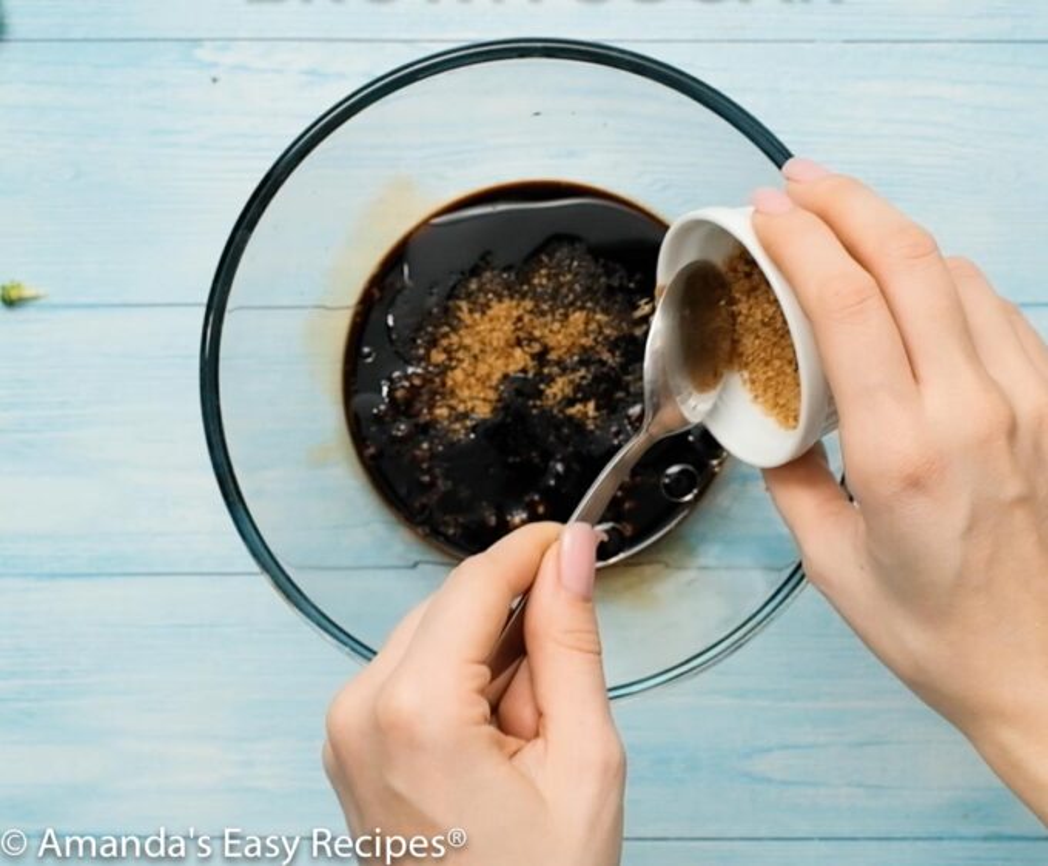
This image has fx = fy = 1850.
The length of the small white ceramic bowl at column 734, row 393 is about 6.8 cm.
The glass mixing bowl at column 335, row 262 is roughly 19.9 cm across.
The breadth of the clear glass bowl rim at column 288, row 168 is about 18.7 cm.
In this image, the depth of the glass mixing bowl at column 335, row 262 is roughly 56.4 cm.
